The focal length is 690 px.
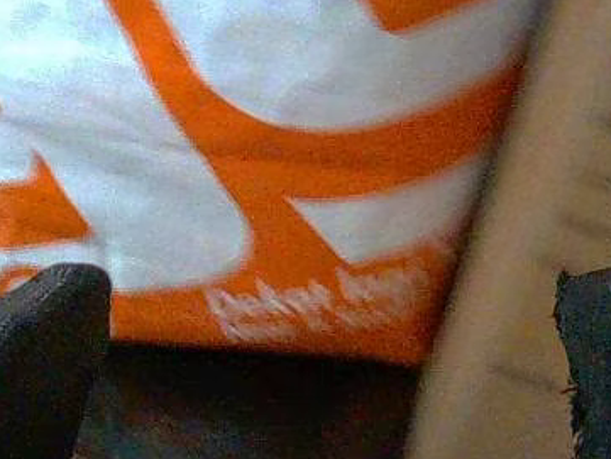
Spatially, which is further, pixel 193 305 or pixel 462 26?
pixel 193 305

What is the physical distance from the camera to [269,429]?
0.343 meters

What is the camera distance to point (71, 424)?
0.089 meters

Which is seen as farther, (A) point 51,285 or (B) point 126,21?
(B) point 126,21

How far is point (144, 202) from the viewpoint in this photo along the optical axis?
27.9cm

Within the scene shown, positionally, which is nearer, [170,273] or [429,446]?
[429,446]

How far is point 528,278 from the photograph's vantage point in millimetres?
185

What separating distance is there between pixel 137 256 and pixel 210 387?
96 mm

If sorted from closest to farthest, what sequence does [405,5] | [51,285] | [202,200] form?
[51,285] → [405,5] → [202,200]

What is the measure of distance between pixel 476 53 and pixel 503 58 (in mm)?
12

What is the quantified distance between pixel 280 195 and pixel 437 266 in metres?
0.081

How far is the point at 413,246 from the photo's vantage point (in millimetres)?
291

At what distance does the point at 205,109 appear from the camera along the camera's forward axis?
0.249 meters

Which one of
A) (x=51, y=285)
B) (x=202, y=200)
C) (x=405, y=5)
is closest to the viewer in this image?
(x=51, y=285)

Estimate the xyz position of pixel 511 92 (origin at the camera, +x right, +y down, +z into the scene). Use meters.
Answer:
(0.077, -0.051, 0.258)

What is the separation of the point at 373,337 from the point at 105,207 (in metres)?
0.136

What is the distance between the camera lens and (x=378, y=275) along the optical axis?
29.6 centimetres

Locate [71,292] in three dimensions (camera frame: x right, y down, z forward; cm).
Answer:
(-3.1, 0.8, 9.0)

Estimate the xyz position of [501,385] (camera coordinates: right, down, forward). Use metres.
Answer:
(0.060, 0.047, 0.211)

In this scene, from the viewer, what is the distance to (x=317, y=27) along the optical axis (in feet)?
0.741

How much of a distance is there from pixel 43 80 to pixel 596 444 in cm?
23.1

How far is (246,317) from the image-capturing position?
12.28 inches

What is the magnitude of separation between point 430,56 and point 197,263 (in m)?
0.129
